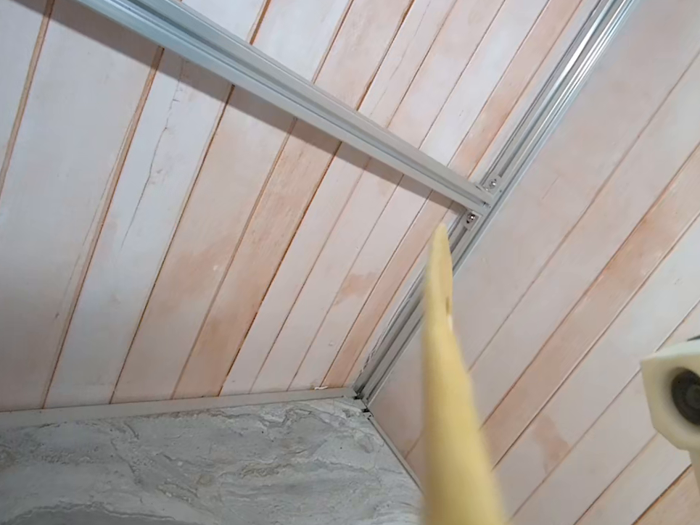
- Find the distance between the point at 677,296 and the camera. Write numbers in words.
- Fifty-eight centimetres
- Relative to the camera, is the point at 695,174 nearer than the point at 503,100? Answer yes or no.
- Yes
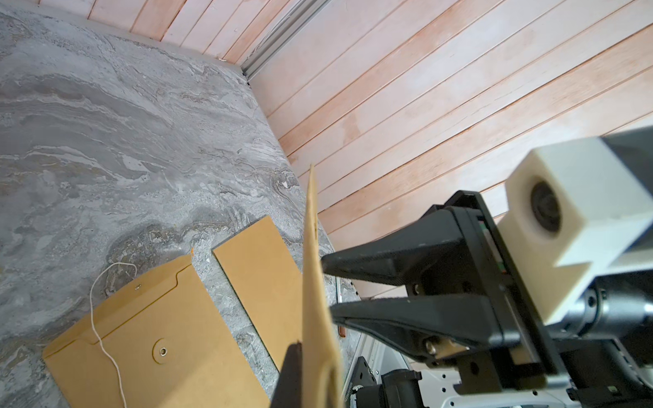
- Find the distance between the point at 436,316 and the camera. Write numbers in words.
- Fourteen centimetres
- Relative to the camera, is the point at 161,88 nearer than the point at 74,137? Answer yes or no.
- No
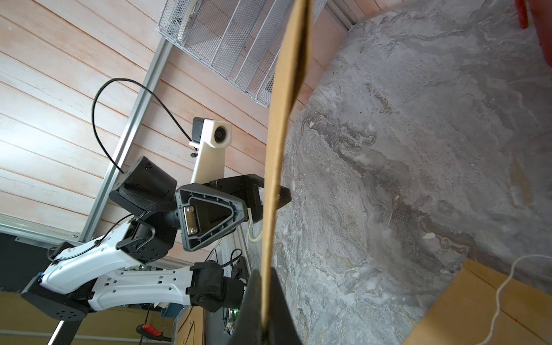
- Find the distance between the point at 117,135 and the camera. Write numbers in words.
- Fifty-eight centimetres
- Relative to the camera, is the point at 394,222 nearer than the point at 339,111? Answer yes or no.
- Yes
